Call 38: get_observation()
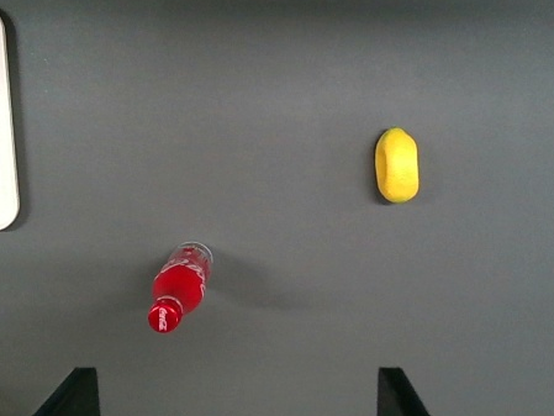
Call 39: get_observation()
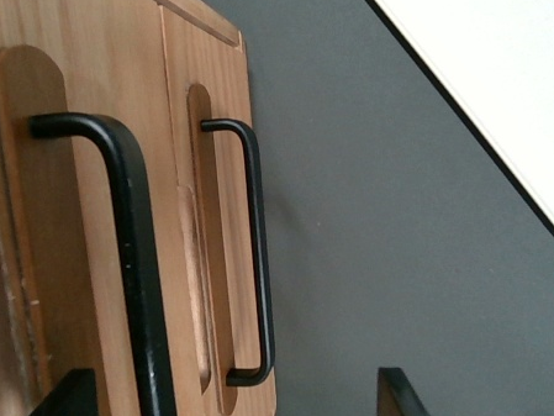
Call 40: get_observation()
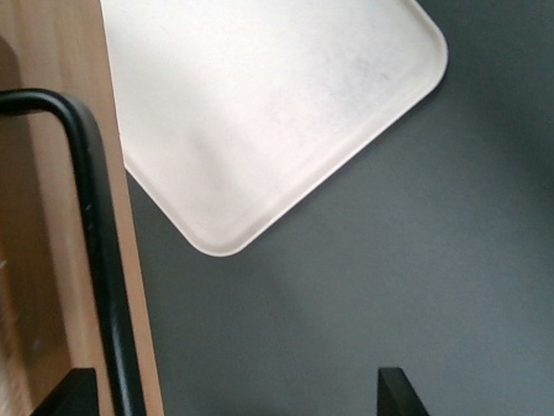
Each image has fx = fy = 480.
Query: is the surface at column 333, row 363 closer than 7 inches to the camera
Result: no
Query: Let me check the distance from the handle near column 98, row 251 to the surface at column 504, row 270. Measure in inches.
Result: Approximately 14.3 inches.
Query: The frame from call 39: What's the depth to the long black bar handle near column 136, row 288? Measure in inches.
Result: The depth is 5.6 inches.
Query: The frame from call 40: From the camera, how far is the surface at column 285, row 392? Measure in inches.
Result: The camera is 17.5 inches from the surface at column 285, row 392.
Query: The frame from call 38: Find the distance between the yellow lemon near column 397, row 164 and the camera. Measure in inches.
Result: The camera is 21.1 inches from the yellow lemon near column 397, row 164.
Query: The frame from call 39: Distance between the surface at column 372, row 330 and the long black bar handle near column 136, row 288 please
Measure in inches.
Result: I get 12.5 inches.
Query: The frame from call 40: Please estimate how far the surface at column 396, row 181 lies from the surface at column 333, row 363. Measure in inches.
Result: I'd say 6.9 inches.
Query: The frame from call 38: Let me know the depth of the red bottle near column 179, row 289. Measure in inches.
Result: Somewhere near 17.8 inches.
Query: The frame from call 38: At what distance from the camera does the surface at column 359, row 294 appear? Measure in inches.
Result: I'd say 24.0 inches.
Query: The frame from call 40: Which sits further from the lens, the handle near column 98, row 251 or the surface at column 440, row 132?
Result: The surface at column 440, row 132 lies farther out.
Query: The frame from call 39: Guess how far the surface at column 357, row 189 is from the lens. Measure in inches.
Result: Roughly 15.9 inches.
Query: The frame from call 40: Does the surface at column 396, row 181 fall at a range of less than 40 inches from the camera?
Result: yes
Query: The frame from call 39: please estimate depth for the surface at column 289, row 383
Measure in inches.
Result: I'd estimate 17.6 inches.
